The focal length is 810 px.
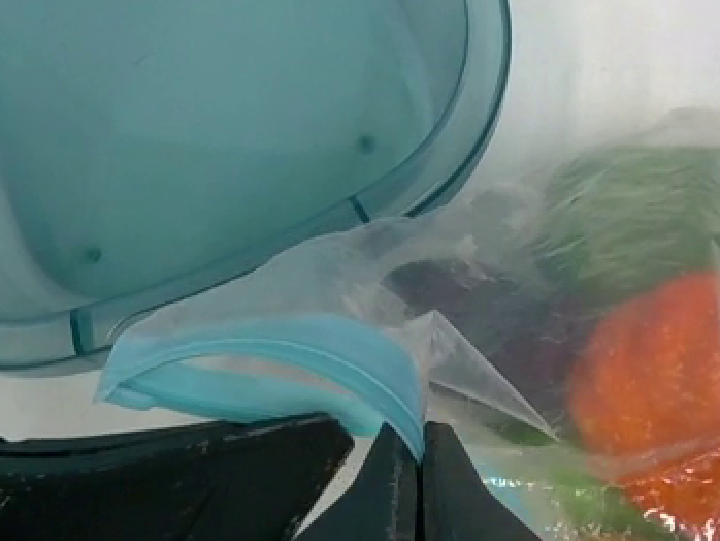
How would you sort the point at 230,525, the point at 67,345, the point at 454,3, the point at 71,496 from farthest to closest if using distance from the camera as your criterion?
the point at 454,3, the point at 67,345, the point at 230,525, the point at 71,496

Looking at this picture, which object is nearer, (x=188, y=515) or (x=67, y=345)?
(x=188, y=515)

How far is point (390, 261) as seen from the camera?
1.088ft

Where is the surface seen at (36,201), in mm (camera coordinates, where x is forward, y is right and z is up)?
(372, -142, 30)

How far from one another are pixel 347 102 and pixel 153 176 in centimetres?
9.1

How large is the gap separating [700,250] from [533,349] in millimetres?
85

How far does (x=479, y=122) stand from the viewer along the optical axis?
270 mm

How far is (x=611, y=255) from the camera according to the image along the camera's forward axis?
32.5 centimetres

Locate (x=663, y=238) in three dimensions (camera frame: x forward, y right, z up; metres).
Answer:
(0.325, 0.125, 0.013)

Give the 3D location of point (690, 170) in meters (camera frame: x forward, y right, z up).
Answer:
(0.337, 0.140, 0.043)

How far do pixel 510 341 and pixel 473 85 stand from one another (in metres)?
0.097

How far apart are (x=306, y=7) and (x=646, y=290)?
0.649 feet

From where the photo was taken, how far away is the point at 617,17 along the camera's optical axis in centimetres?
36.2

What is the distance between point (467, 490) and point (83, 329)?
0.637 feet

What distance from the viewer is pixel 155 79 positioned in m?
0.379

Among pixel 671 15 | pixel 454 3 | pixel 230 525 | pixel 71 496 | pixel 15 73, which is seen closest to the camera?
pixel 71 496

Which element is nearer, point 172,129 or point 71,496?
point 71,496

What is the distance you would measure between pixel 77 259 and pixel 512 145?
0.643 feet

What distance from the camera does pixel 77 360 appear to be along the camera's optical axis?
26.8 cm

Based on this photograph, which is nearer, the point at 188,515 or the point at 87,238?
the point at 188,515

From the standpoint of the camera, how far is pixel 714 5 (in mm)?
358

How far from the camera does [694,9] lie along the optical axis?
0.358 m

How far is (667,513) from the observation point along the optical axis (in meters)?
0.265
